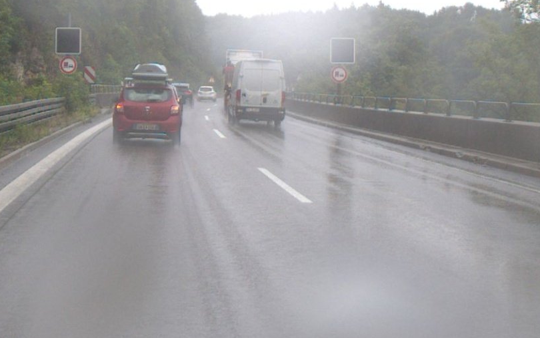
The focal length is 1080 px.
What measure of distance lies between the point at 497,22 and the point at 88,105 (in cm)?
1709

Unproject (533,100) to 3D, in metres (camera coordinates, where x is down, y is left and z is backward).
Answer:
(-2.54, -10.04, -42.21)

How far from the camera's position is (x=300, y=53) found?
48.3 meters

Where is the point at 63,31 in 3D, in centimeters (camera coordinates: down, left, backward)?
(-564, 888, -4568)

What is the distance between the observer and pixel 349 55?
48329 mm

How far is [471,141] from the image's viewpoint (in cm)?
2636

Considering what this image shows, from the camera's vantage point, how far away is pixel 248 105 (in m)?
41.7

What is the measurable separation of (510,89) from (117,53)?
16372mm

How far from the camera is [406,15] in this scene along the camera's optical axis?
157 ft

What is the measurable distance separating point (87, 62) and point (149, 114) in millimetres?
21226

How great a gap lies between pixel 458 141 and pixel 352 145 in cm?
2077

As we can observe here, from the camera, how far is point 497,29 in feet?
148

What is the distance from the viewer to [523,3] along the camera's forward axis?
44.3 m

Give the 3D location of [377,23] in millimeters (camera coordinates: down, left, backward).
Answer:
(-6165, -4749, -48098)

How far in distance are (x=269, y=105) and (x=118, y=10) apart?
347 inches

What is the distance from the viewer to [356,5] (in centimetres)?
4803

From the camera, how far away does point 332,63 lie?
1903 inches

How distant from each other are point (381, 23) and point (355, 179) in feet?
22.0
